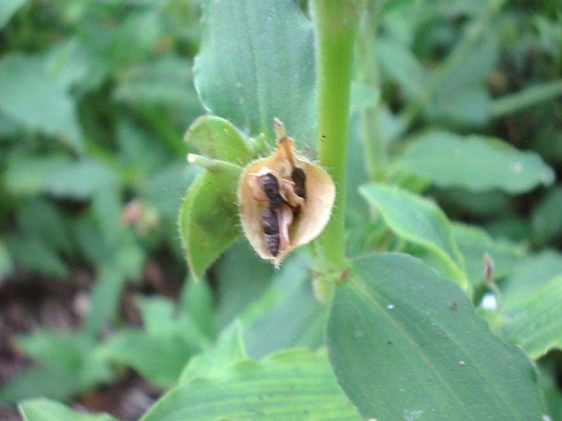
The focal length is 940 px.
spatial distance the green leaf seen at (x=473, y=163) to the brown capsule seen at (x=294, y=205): 5.9 cm
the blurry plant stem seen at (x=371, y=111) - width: 0.3 cm
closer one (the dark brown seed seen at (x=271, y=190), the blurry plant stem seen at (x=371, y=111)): The dark brown seed
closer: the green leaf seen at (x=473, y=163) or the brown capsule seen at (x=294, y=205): The brown capsule
